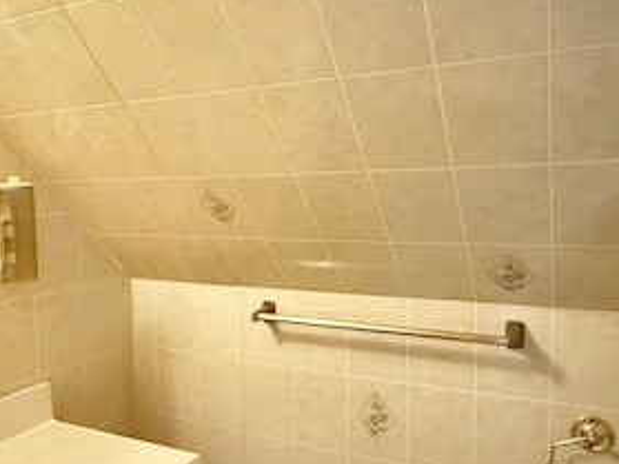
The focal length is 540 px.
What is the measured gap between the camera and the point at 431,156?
103cm

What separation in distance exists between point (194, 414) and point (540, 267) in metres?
1.11

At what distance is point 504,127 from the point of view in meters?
0.95

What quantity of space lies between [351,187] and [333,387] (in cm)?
62

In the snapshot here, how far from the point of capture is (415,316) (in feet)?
4.50

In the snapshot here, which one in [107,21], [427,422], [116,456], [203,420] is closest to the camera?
[107,21]

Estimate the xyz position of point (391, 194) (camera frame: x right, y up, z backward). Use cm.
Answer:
(16, 8, -113)

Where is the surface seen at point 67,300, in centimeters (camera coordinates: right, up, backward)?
(-68, -19, -147)

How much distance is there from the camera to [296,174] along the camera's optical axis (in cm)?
116

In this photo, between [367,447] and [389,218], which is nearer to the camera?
[389,218]

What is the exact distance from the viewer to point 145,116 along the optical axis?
3.78ft

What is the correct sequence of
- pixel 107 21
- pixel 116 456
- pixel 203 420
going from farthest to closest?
pixel 203 420
pixel 116 456
pixel 107 21

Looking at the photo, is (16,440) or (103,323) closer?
(16,440)

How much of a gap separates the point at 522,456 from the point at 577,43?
94 cm

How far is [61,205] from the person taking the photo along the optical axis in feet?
4.77

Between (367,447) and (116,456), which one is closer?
(116,456)

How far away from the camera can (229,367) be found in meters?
1.62

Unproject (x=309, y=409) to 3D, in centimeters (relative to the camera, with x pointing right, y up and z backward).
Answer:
(-1, -50, -152)

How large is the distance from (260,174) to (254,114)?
0.17 m

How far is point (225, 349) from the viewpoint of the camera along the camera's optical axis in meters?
1.62

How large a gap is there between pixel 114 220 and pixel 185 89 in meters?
0.58

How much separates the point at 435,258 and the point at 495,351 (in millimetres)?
280

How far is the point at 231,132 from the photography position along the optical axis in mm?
1116
